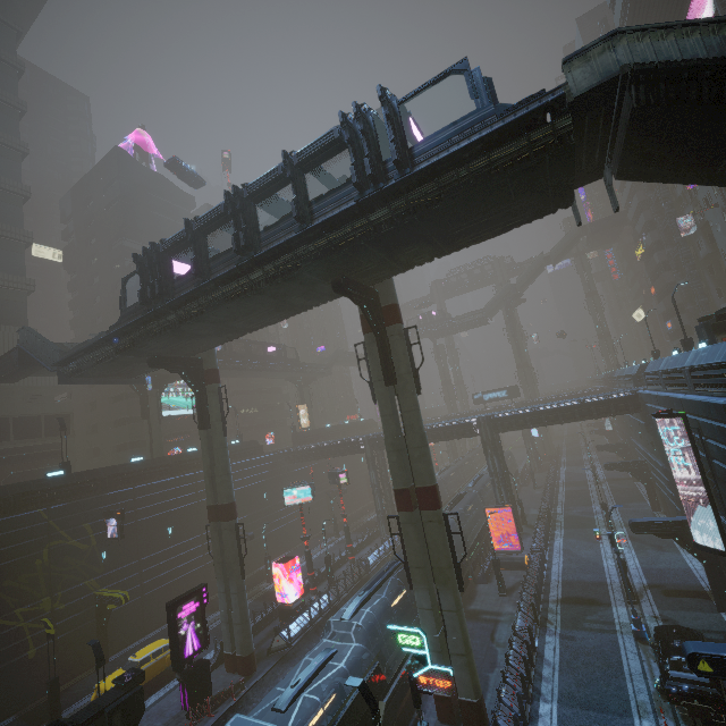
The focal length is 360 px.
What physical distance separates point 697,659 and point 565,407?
75.9ft

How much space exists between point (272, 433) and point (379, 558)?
106 ft

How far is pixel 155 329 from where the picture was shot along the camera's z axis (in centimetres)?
1919

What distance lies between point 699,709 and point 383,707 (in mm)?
12337

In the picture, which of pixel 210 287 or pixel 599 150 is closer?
pixel 599 150

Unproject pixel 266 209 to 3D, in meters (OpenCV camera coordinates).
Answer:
(-4.79, -7.60, 17.94)

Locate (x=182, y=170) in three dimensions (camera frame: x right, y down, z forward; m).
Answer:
(-19.22, -20.43, 38.56)

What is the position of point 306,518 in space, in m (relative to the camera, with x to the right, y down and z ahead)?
(-7.59, 21.09, 49.09)

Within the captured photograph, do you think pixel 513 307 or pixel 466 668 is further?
pixel 513 307

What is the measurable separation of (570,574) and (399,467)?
63.0ft

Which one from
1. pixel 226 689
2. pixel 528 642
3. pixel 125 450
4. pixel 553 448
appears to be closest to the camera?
pixel 528 642

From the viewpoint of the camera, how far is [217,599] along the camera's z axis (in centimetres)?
3438

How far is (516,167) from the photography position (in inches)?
425

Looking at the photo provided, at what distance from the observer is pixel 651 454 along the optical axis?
1305 inches

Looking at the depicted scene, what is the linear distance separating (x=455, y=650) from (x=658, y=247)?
5683 centimetres

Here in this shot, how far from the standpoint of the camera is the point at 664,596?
2211 centimetres

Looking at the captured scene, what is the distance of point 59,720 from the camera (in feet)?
50.8

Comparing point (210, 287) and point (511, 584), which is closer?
point (210, 287)

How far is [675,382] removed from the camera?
803 inches

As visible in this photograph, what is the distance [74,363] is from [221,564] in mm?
15863

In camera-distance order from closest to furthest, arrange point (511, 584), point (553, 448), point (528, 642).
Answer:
1. point (528, 642)
2. point (511, 584)
3. point (553, 448)

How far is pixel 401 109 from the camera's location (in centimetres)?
1348

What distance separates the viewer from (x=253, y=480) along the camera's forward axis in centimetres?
4300
